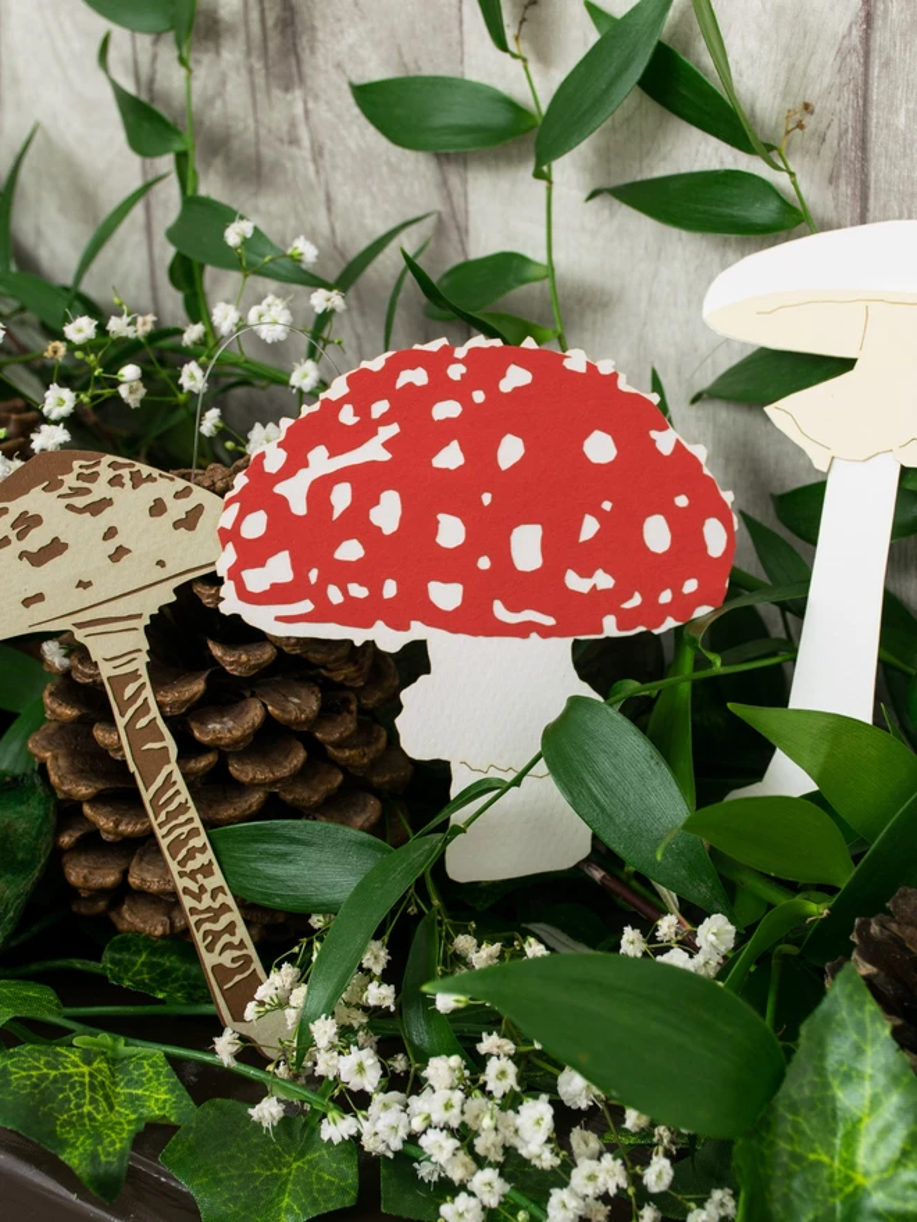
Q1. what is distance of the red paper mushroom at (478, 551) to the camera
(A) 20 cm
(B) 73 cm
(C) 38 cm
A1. C

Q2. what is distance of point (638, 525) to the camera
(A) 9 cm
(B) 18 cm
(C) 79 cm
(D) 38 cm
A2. D

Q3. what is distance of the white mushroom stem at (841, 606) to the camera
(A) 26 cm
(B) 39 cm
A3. B

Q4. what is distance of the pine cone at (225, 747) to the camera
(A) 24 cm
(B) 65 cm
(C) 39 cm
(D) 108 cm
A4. C

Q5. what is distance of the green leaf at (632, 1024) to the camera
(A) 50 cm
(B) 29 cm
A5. B

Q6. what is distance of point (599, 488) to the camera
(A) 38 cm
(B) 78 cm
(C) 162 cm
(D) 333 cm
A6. A

